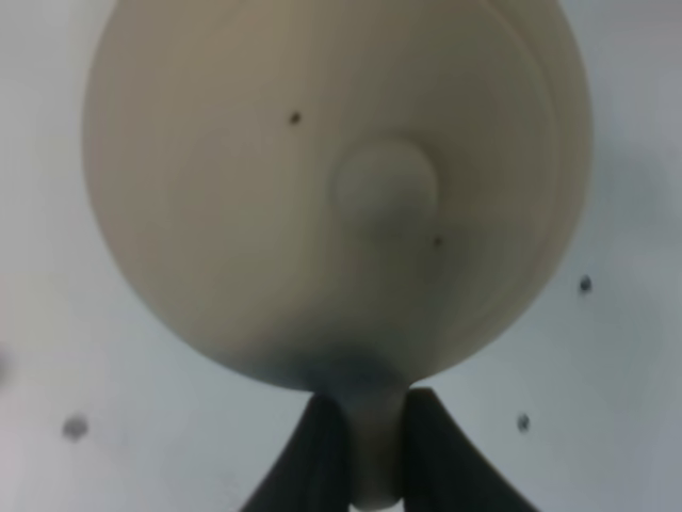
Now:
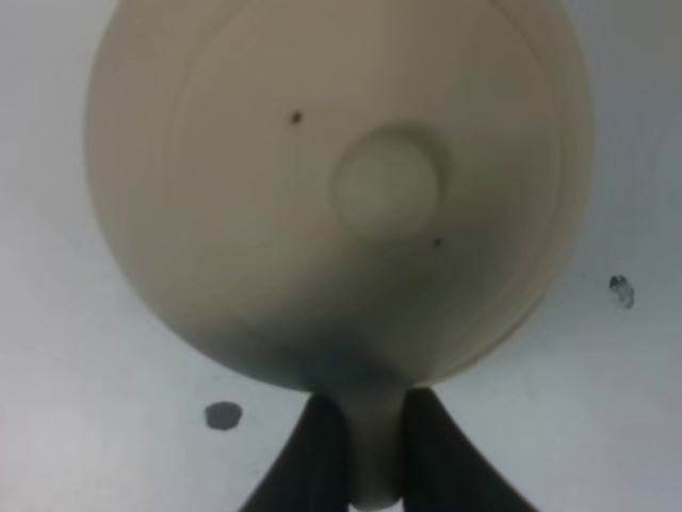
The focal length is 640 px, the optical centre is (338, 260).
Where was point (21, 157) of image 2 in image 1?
[31, 23]
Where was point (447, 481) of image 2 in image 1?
on the gripper
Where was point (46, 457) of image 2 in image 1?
[22, 245]
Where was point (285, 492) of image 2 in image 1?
on the gripper
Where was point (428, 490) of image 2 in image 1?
on the gripper
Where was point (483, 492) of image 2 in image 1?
on the gripper
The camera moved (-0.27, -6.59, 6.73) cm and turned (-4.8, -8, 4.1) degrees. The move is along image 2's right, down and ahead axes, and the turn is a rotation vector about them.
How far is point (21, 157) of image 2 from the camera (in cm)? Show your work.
Match in image 1: (31, 23)
Lens distortion: small
Without the rotation = (31, 23) rotated by (4.8, 8, -4.1) degrees = (109, -5)
Shift in y = -5 - 157 = -162 px
Pixels from centre = -5 - 260 = -265 px
Depth = (focal length * move down - pixels from centre * move ahead) / shift = (640 * (-6.59) - (-265) * 6.73) / (-162) = (-4217.6 - (-1783.45)) / (-162) = -2434.15 / (-162) = 15.0 cm
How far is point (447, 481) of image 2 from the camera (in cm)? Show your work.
Match in image 1: it moves with the camera, so can't triangulate
Depth by eye: about 8.5 cm
